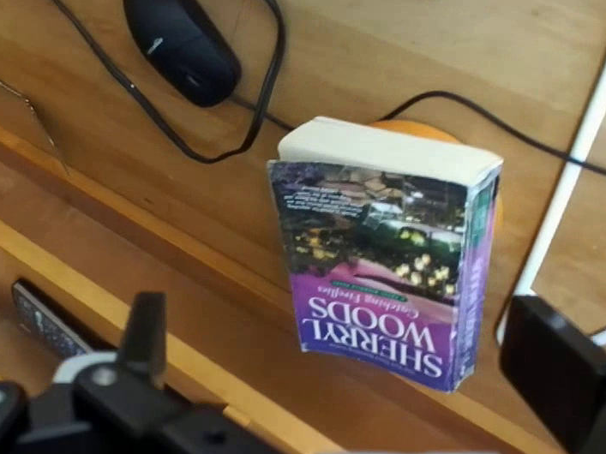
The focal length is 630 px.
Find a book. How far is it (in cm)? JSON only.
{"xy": [382, 191], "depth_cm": 31.6}
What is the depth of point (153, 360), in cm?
13.0
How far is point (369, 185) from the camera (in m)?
0.318
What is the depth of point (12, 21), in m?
0.560
